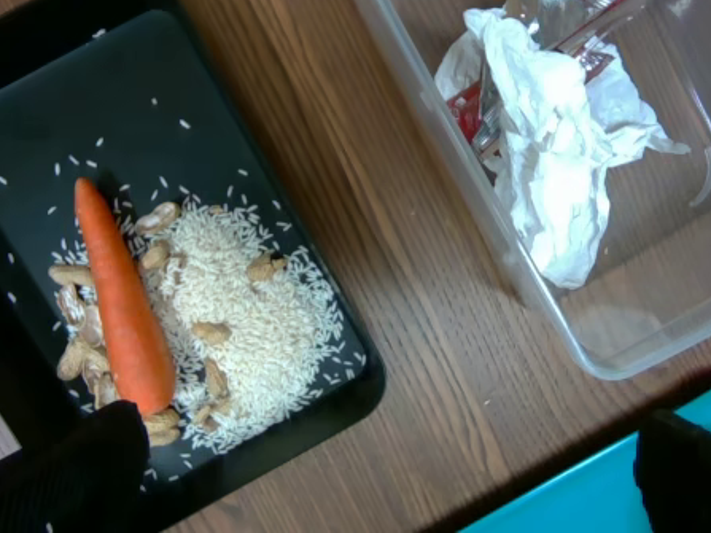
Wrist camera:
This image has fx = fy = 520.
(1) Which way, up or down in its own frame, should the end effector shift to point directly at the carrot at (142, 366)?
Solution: down
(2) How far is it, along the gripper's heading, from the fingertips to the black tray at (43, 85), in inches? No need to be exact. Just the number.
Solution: 9
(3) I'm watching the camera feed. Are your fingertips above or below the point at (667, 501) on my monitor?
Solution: above
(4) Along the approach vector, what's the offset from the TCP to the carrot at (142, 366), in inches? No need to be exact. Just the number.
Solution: 6
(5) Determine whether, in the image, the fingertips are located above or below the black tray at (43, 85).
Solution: below
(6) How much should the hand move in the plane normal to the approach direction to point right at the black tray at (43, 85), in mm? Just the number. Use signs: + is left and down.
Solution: (200, -27)
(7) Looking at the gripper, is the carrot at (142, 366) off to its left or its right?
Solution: left
